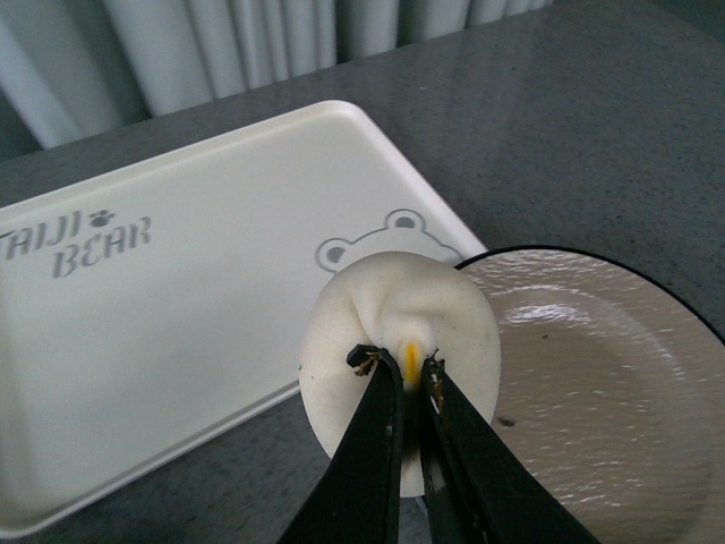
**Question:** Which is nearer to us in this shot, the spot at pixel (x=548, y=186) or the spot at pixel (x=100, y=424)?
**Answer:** the spot at pixel (x=100, y=424)

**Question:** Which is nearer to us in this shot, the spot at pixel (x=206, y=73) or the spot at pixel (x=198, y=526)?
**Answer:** the spot at pixel (x=198, y=526)

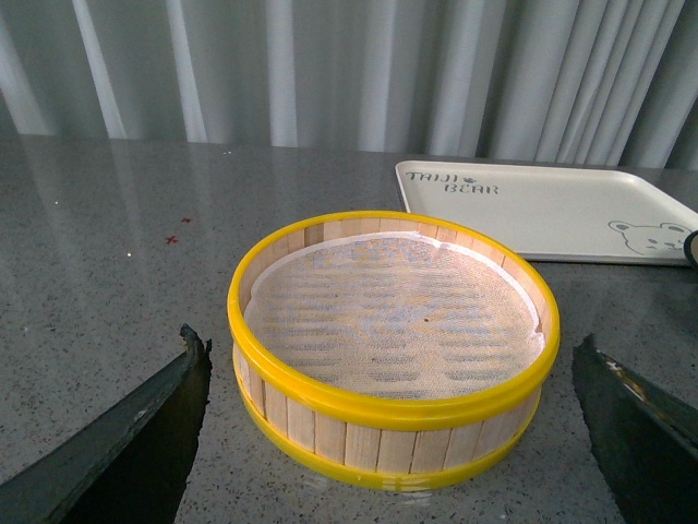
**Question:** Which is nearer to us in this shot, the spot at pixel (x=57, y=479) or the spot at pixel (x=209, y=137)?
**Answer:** the spot at pixel (x=57, y=479)

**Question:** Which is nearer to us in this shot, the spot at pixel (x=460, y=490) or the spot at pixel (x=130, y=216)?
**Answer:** the spot at pixel (x=460, y=490)

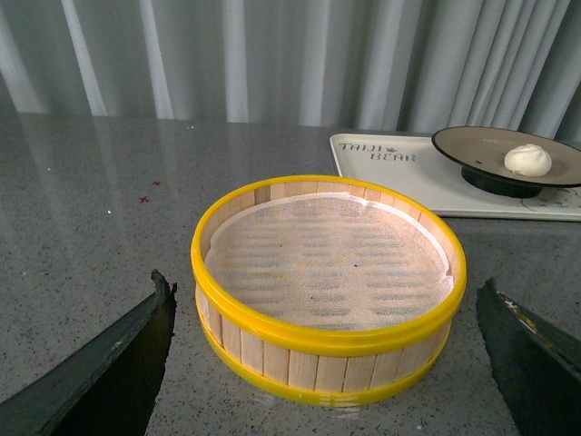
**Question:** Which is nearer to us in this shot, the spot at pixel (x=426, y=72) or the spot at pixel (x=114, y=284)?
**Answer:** the spot at pixel (x=114, y=284)

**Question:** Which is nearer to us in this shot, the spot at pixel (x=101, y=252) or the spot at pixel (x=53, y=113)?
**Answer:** the spot at pixel (x=101, y=252)

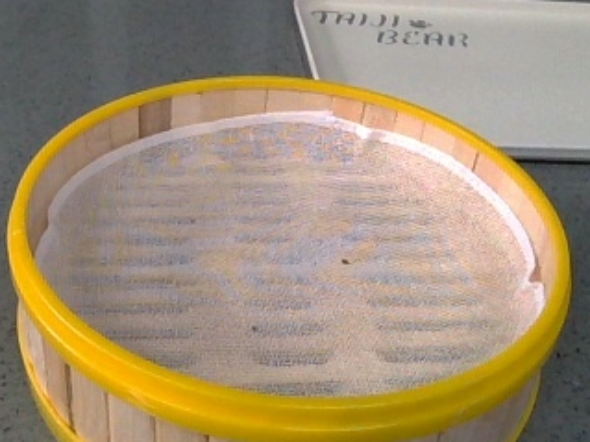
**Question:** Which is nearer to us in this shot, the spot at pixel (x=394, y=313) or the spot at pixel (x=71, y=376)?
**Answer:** the spot at pixel (x=71, y=376)

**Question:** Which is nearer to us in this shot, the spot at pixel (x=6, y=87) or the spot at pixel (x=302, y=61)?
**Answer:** the spot at pixel (x=6, y=87)

